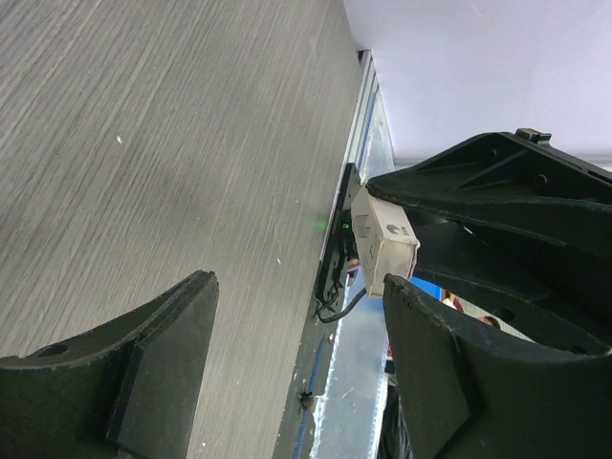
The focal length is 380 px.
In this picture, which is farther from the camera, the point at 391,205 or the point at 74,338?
the point at 391,205

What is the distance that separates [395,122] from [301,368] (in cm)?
50.9

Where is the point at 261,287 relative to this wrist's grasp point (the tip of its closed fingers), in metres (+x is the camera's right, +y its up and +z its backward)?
(-0.036, -0.030, -0.177)

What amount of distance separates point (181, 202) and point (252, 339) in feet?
0.472

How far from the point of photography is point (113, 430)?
0.223 ft

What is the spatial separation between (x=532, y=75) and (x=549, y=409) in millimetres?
668

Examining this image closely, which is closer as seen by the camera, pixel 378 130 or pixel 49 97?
pixel 49 97

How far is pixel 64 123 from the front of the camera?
16.1 cm

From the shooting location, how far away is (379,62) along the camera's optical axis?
24.25 inches

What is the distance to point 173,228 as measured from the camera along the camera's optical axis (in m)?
0.225

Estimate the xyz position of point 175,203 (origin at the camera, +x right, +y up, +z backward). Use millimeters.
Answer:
(-79, 17, -225)

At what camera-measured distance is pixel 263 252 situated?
0.324 metres

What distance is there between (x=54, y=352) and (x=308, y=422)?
420 millimetres

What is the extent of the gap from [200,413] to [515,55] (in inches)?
24.47

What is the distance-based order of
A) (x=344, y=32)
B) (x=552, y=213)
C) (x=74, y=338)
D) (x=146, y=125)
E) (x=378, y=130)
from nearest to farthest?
(x=74, y=338) → (x=552, y=213) → (x=146, y=125) → (x=344, y=32) → (x=378, y=130)

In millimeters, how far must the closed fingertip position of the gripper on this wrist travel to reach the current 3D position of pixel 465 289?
89

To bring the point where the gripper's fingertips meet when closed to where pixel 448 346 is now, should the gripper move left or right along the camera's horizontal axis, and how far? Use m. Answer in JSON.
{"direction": "right", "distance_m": 0.034}

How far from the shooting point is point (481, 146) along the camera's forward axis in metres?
0.198

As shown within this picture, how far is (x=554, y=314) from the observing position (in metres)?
0.169

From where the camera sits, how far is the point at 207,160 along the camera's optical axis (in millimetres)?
250

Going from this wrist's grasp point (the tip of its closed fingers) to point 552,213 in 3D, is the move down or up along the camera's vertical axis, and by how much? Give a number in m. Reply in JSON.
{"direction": "up", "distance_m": 0.026}

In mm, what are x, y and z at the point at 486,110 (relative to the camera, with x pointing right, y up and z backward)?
(315, 213, -655)

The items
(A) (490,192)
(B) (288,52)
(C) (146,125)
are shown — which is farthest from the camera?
(B) (288,52)

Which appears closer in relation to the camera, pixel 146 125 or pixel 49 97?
pixel 49 97

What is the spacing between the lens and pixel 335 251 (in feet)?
1.540

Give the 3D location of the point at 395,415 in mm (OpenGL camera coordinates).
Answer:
(271, -563, -1141)

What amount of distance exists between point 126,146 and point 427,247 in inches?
6.44
